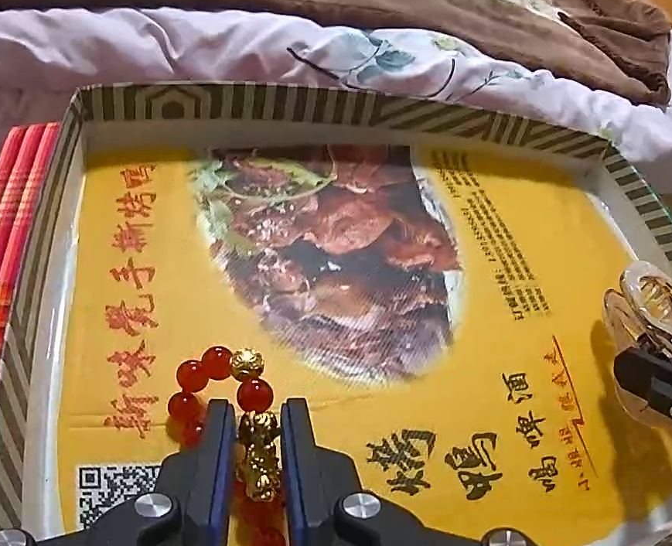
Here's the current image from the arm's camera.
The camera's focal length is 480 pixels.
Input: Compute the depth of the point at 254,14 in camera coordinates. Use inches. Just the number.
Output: 18.1
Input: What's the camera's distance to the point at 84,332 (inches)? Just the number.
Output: 5.8
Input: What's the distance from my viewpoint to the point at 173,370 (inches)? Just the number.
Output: 5.8
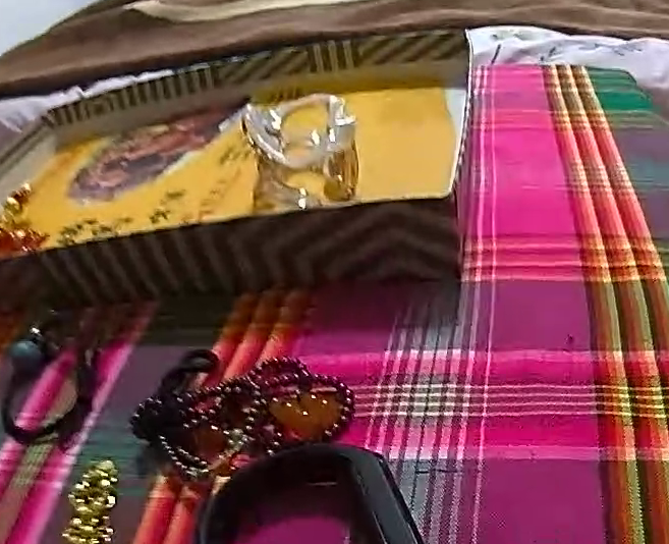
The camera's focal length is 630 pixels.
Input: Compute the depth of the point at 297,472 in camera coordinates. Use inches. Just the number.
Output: 6.1
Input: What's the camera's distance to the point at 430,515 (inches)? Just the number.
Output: 5.8
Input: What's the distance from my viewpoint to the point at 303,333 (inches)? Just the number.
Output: 8.6
